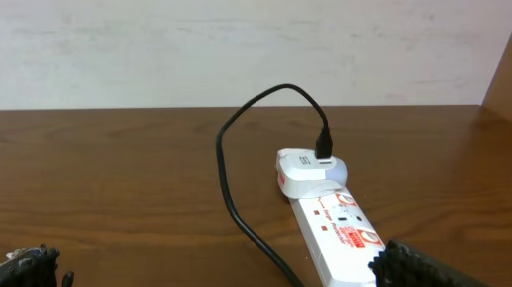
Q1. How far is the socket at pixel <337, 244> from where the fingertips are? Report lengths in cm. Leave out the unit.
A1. 22.6

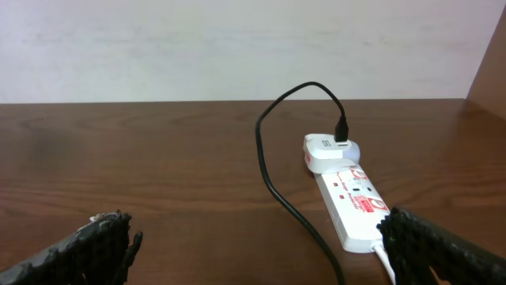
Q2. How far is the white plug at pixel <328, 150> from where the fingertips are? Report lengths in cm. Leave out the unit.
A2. 26.3

